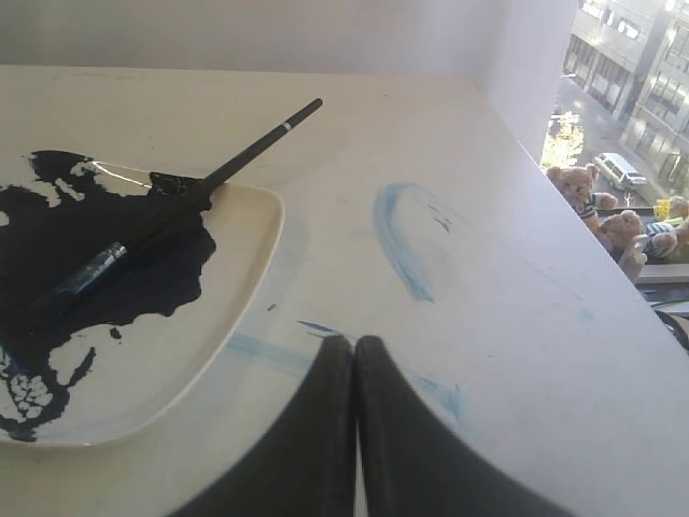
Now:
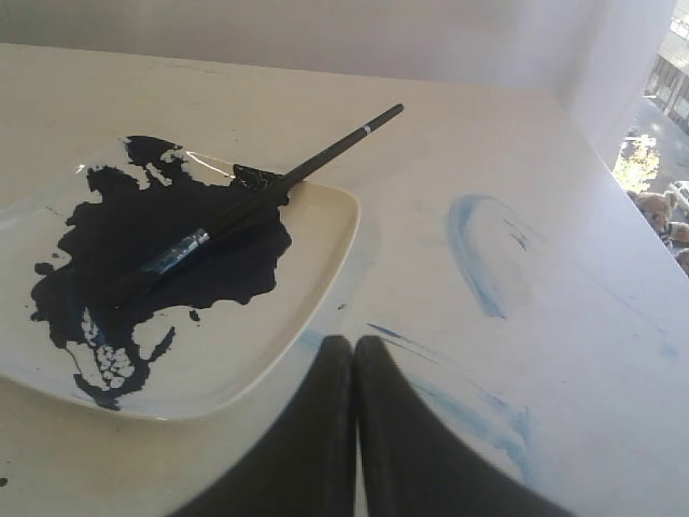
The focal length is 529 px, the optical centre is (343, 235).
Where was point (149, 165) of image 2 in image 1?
[58, 180]
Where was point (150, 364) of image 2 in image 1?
[69, 389]
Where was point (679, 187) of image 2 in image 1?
[604, 159]
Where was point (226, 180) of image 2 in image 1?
[143, 189]
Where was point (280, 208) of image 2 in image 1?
[203, 213]
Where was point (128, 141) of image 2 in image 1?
[33, 157]
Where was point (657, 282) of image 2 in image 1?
[572, 252]
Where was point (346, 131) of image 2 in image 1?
[265, 130]
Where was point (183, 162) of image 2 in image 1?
[95, 174]
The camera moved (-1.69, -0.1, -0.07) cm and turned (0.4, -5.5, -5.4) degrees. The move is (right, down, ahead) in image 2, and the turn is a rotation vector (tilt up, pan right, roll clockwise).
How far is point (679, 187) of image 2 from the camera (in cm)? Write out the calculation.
In image 1: (604, 159)
Lens distortion: small
Without the rotation = (604, 159) rotated by (-0.4, 5.5, 5.4) degrees = (676, 187)
Parallax in x = 676 − 679 = -3 px, too small to triangulate
Estimated depth ≈ 211.4 cm
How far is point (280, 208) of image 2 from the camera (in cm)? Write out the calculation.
In image 1: (203, 213)
Lens distortion: small
Without the rotation = (203, 213) rotated by (-0.4, 5.5, 5.4) degrees = (259, 207)
Parallax in x = 259 − 280 = -21 px
Pixels from centre = 259 − 343 = -84 px
Depth = (focal length × move right − pixels from centre × move ahead) ÷ parallax = (529 × (-1.69) − (-84) × (-0.07)) ÷ (-21) = (-894.01 − 5.88) ÷ (-21) = -899.89 ÷ (-21) = 42.9 cm
